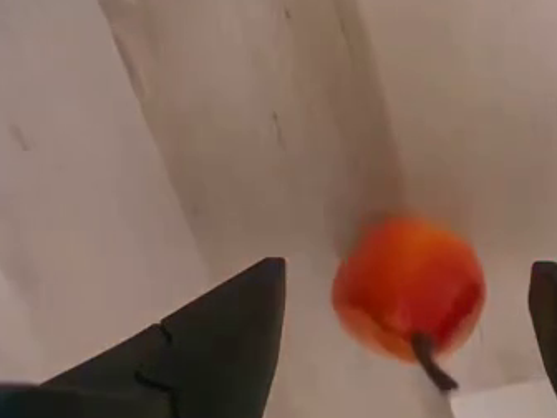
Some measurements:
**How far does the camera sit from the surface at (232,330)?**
Roughly 7.4cm.

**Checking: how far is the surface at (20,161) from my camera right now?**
Around 13.0cm.

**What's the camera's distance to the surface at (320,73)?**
Maybe 11.2cm.

